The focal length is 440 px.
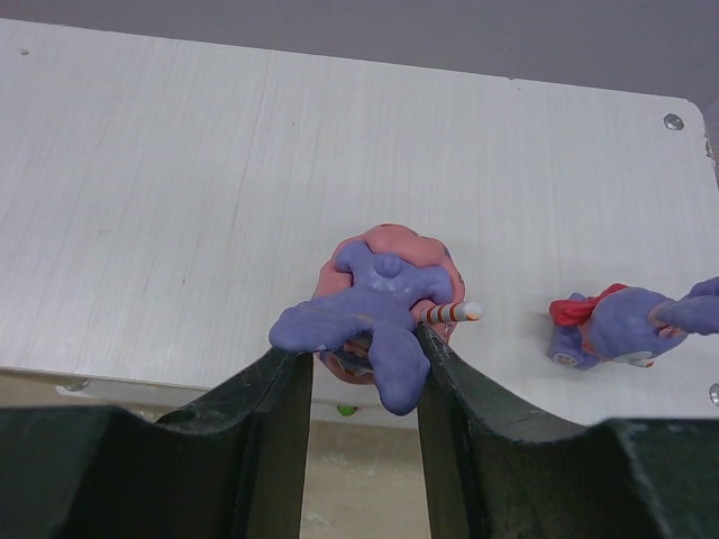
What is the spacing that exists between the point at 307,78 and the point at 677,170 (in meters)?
0.22

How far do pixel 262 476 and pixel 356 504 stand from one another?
481 mm

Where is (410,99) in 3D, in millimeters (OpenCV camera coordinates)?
(24, -103, 257)

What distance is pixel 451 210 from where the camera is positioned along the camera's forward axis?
23.3 cm

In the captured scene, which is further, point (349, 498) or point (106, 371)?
point (349, 498)

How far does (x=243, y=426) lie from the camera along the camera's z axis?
0.207 ft

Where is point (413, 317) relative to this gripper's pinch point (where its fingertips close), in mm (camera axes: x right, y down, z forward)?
(17, -4, 3)

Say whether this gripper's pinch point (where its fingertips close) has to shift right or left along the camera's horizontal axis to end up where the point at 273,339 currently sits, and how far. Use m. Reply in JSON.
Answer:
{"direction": "left", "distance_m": 0.025}

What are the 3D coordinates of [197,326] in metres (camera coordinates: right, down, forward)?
(-0.079, 0.023, 0.204)

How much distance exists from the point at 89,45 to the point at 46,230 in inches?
4.72

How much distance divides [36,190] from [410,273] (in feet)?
0.66

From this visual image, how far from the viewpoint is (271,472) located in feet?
0.25

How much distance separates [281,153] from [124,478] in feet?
0.72

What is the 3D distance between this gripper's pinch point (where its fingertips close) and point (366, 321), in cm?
1.8

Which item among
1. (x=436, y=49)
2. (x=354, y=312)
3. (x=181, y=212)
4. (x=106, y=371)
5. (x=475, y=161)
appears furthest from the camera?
(x=436, y=49)

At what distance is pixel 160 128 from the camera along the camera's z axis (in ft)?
0.78

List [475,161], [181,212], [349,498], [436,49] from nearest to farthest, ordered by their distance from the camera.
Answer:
[181,212], [475,161], [349,498], [436,49]

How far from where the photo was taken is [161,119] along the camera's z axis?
241mm

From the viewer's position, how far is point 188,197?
226mm

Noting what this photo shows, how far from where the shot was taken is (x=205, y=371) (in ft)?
0.65

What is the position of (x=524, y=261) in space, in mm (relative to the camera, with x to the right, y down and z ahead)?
(79, -8, 225)

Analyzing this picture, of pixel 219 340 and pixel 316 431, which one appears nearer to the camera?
pixel 219 340

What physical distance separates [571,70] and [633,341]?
508 mm

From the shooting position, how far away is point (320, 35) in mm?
538

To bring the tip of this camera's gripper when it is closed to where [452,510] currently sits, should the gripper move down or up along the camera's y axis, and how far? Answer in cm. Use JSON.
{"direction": "down", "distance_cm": 2.4}

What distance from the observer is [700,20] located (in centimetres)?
46.7

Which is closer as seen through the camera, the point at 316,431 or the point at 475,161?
the point at 475,161
